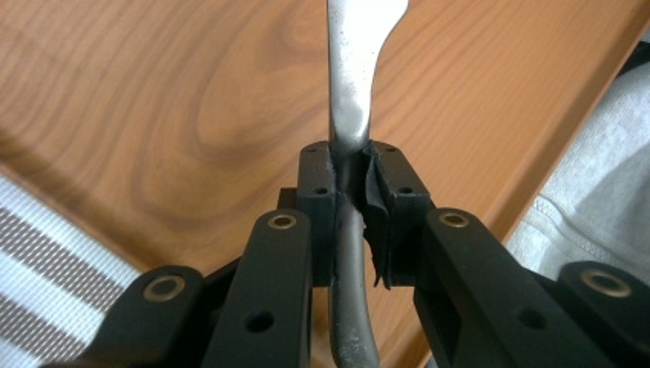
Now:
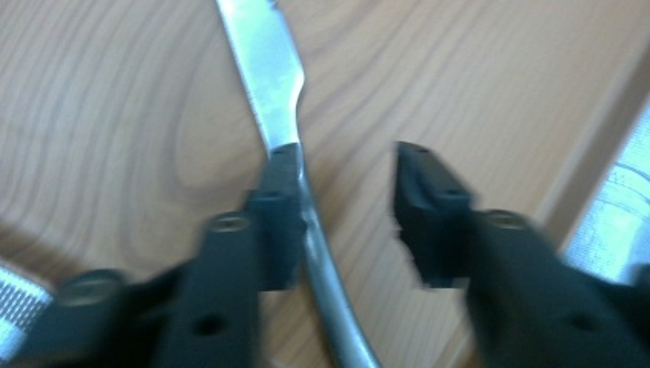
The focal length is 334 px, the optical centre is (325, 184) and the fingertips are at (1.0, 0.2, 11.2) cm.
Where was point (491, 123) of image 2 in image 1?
[458, 141]
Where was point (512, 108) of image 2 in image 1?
[475, 132]
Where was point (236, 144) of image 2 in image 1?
[255, 115]
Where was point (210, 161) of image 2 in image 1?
[230, 125]
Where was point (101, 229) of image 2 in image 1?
[115, 168]
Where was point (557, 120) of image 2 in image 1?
[506, 148]
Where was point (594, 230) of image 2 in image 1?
[517, 245]
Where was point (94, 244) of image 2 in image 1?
[105, 181]
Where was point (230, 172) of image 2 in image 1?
[245, 139]
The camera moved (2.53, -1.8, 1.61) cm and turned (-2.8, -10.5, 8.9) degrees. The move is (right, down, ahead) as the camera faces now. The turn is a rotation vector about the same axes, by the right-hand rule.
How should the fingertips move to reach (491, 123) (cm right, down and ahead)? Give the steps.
In image 1: (458, 141)
Lens distortion: small
With the camera's turn undone = (458, 141) rotated by (2.8, 10.5, -8.9) degrees = (526, 92)
Disparity in x = 526 - 491 = 35 px
Pixels from centre = 526 - 325 = 201 px
Depth = (focal length * move right - pixels from centre * move ahead) / disparity = (334 * 2.53 - 201 * 1.61) / 35 = (845.02 - 323.61) / 35 = 521.41 / 35 = 14.9 cm
Right of the camera = (x - centre x) * depth / focal length = (491 - 325) * 14.9 / 334 = 7.4 cm
Down from the camera = (y - centre y) * depth / focal length = (123 - 184) * 14.9 / 334 = -2.7 cm
Offset = (right, down, depth) - fingertips = (7.4, -2.7, 14.9) - (1.0, 0.2, 11.2) = (6.4, -2.9, 3.7) cm
Would closing now pinch that exact spot? no
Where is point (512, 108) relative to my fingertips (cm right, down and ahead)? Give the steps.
In image 1: (475, 132)
Lens distortion: small
With the camera's turn undone = (475, 132) rotated by (2.8, 10.5, -8.9) degrees = (545, 78)
Disparity in x = 545 - 512 = 33 px
Pixels from centre = 545 - 325 = 220 px
Depth = (focal length * move right - pixels from centre * move ahead) / disparity = (334 * 2.53 - 220 * 1.61) / 33 = (845.02 - 354.2) / 33 = 490.82 / 33 = 14.9 cm
Right of the camera = (x - centre x) * depth / focal length = (512 - 325) * 14.9 / 334 = 8.3 cm
Down from the camera = (y - centre y) * depth / focal length = (108 - 184) * 14.9 / 334 = -3.4 cm
Offset = (right, down, depth) - fingertips = (8.3, -3.4, 14.9) - (1.0, 0.2, 11.2) = (7.3, -3.6, 3.7) cm
Would closing now pinch that exact spot? no
